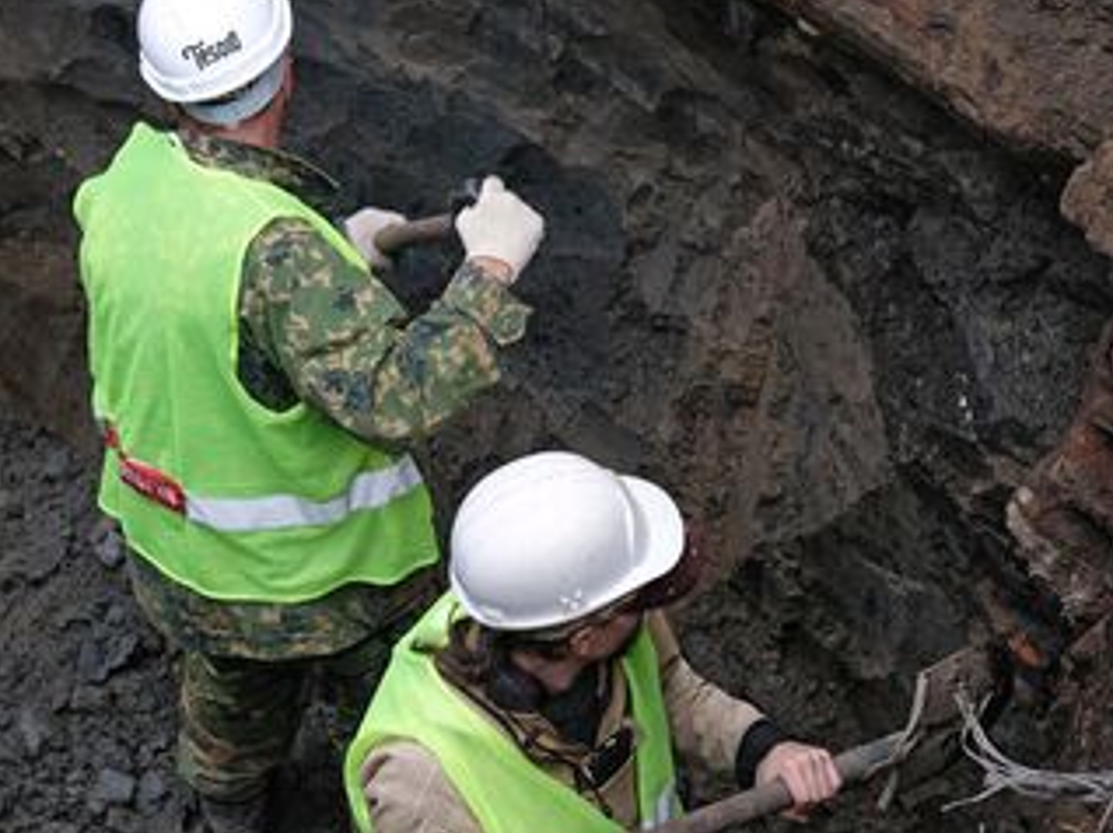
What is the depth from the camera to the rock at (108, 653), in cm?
635.5
